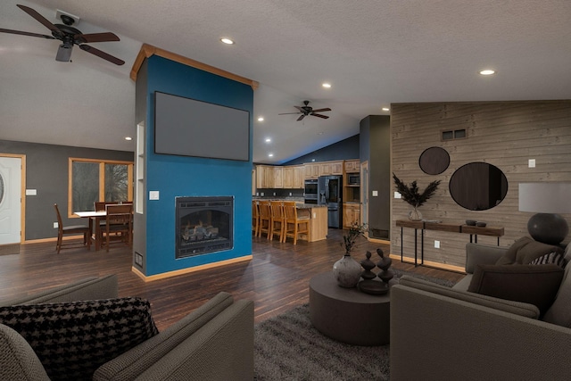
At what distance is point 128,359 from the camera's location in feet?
2.80

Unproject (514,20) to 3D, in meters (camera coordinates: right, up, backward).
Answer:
(1.67, 1.24, -2.05)

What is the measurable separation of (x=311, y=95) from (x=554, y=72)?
321cm

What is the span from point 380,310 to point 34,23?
4724 mm

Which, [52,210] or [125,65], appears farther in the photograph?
[52,210]

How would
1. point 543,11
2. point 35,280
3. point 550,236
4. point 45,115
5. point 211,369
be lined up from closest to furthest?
point 211,369
point 543,11
point 550,236
point 35,280
point 45,115

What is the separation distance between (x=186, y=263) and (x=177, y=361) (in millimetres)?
3424

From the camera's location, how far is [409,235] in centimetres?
484

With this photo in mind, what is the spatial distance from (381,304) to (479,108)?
3685 millimetres

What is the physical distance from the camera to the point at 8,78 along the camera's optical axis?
13.3 feet

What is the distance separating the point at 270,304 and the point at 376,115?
5.24m

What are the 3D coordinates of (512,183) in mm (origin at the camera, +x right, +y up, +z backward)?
(3193, 100, -3949)

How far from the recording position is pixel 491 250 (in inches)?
104

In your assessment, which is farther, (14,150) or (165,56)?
(14,150)

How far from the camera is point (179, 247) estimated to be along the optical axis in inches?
158

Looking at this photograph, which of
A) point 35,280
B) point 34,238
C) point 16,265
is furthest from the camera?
point 34,238

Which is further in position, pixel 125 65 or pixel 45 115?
pixel 45 115

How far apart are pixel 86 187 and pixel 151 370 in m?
7.74

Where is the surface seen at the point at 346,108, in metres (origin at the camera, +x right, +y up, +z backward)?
(1.30, 1.75, -5.97)

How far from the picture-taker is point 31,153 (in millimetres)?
6238

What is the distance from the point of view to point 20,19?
10.4 ft

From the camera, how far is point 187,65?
4039 mm

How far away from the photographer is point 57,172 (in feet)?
21.5
